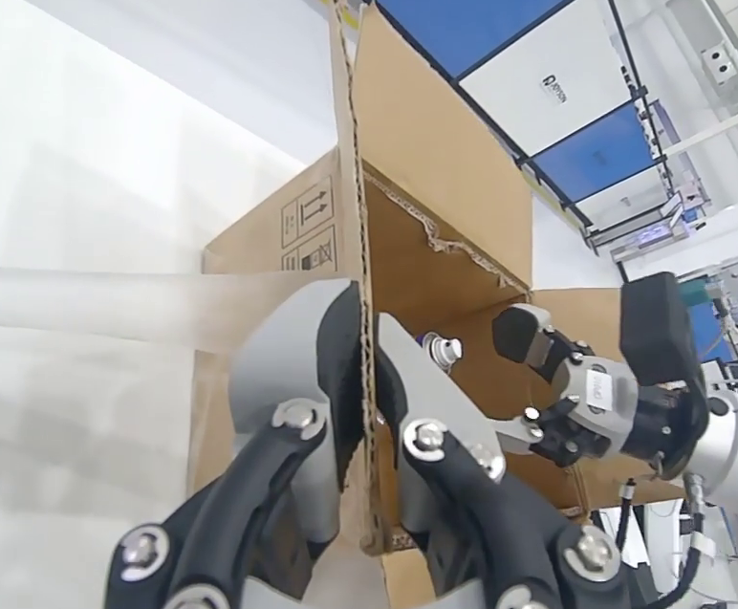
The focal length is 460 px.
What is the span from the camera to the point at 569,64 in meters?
3.04

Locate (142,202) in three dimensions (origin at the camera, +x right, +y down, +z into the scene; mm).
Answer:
(-176, -80, 353)

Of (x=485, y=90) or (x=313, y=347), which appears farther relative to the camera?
(x=485, y=90)

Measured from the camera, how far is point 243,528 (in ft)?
0.24

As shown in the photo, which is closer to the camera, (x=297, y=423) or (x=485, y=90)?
(x=297, y=423)

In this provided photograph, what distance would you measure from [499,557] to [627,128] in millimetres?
4558

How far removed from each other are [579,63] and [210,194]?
340.9cm

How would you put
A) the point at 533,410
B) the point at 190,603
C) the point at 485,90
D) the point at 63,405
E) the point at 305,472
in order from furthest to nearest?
the point at 485,90 > the point at 533,410 > the point at 63,405 > the point at 305,472 > the point at 190,603

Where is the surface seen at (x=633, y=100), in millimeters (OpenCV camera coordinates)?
(2023, -1565, 3485)

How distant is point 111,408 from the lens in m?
0.28

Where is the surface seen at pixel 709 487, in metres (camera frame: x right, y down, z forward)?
(0.231, 0.124, 0.298)

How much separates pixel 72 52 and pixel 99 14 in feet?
3.58

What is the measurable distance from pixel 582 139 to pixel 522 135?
61.1 cm

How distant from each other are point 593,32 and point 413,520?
3509 millimetres

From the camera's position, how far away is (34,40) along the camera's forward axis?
32.6 cm

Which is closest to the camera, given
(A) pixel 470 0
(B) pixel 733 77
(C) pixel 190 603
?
(C) pixel 190 603

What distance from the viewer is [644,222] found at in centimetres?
541.8

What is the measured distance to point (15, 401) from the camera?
247 millimetres

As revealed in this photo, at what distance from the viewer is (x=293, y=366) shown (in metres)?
0.10

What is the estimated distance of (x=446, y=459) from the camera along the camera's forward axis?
0.08 metres

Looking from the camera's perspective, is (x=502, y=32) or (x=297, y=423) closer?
(x=297, y=423)

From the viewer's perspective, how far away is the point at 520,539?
0.228 feet

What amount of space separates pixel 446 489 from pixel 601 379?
304 millimetres
